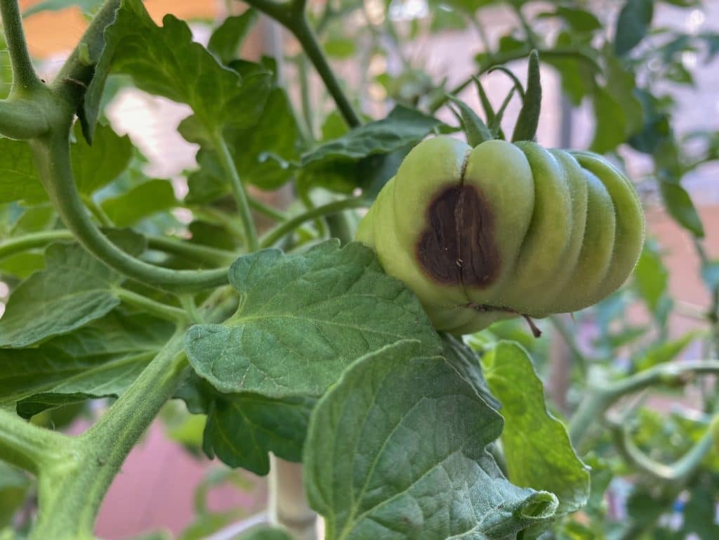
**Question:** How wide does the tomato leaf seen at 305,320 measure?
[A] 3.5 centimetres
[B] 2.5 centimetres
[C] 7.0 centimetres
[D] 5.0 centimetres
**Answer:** A

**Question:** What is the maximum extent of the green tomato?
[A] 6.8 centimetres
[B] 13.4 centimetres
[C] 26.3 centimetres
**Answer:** A

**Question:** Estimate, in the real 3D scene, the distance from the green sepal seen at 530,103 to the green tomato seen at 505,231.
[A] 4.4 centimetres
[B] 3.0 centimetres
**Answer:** A

